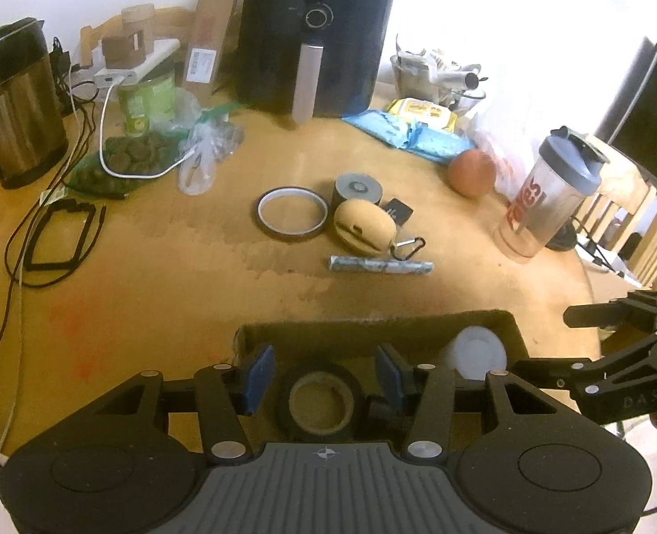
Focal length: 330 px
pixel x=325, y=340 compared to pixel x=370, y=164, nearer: pixel x=325, y=340
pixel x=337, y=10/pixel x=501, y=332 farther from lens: pixel x=337, y=10
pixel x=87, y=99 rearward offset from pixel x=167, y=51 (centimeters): 12
